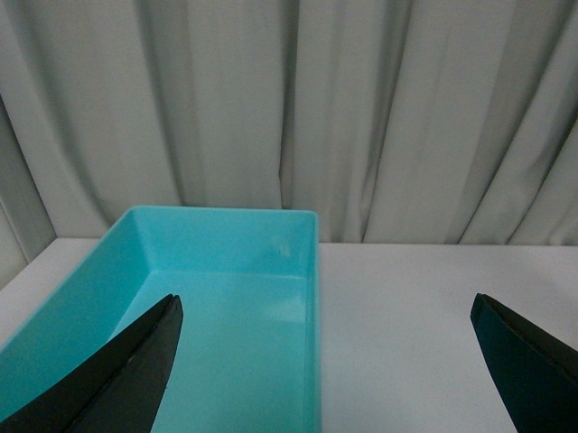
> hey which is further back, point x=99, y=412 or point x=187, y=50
point x=187, y=50
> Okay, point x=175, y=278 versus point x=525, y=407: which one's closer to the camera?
point x=525, y=407
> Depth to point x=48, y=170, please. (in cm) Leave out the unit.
50.2
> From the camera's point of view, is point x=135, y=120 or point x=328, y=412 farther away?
point x=135, y=120
